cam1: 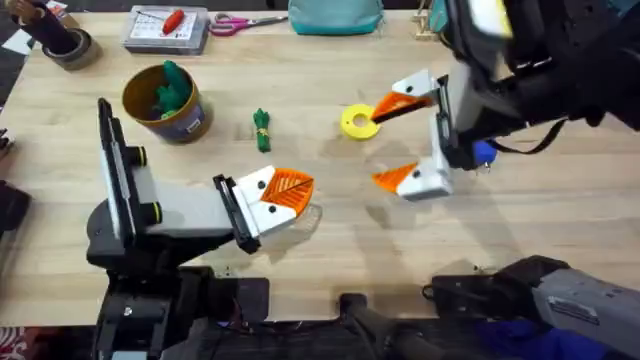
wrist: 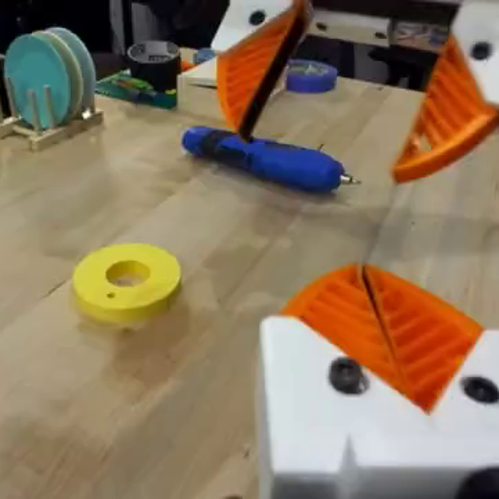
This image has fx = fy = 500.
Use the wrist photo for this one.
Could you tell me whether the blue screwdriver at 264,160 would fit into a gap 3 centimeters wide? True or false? False
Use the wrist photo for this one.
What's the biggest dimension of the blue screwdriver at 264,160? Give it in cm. Roughly 21 centimeters
